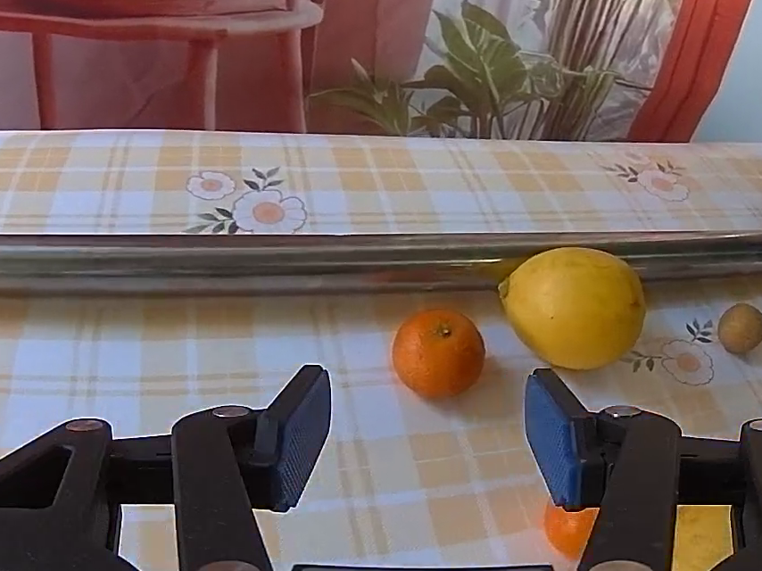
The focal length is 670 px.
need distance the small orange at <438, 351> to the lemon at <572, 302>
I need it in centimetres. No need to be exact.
approx. 6 centimetres
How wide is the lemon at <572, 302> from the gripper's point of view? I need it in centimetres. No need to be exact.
approx. 6 centimetres
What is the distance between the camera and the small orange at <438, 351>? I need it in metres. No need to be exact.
approx. 0.26 metres
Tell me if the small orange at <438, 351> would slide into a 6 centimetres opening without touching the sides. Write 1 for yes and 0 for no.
1
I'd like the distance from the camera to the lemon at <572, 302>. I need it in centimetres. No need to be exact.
approx. 27 centimetres
